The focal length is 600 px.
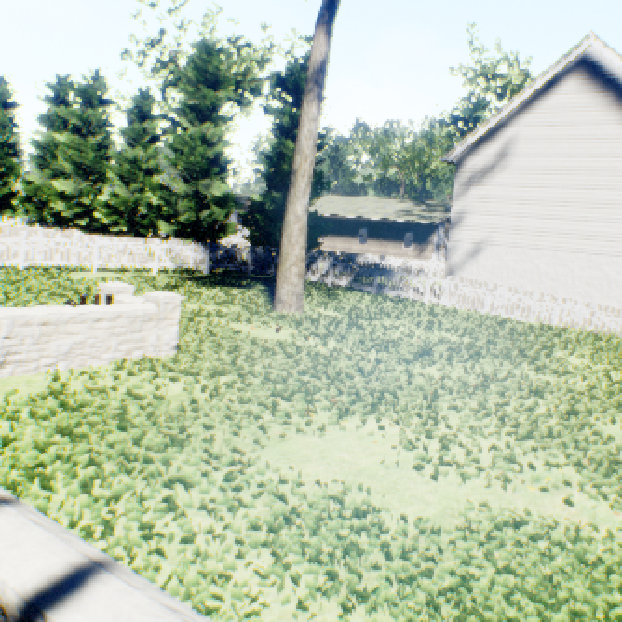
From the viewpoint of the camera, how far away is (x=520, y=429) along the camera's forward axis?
26.6ft

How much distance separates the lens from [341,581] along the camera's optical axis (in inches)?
176

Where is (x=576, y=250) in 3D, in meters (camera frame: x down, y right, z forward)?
(-2.24, 9.79, 20.77)

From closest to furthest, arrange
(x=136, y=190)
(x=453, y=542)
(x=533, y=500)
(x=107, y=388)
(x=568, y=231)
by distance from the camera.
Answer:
1. (x=453, y=542)
2. (x=533, y=500)
3. (x=107, y=388)
4. (x=568, y=231)
5. (x=136, y=190)

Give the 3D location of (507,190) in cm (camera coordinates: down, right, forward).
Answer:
(-474, 775, 2238)

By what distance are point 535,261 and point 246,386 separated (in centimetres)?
1642

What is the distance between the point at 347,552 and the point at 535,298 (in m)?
17.4

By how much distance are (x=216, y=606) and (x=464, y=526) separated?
2501 mm

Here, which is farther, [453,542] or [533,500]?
[533,500]

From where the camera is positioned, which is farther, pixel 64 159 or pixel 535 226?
pixel 64 159

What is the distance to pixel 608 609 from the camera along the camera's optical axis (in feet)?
14.7

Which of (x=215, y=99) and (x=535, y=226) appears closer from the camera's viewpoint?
(x=535, y=226)

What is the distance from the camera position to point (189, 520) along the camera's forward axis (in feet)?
16.3

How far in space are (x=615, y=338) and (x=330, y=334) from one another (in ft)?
31.7

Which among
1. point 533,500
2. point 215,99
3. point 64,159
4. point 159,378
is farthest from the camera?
point 64,159

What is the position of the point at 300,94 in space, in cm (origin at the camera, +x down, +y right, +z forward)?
(-1217, -46, 3298)

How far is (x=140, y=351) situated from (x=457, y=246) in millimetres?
16753

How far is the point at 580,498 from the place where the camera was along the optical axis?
635cm

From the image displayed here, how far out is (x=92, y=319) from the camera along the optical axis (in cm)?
930

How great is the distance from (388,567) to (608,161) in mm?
19627

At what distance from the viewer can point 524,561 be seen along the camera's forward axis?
4985 mm

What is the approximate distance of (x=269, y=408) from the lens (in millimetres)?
7967

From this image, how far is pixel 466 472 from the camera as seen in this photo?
653cm
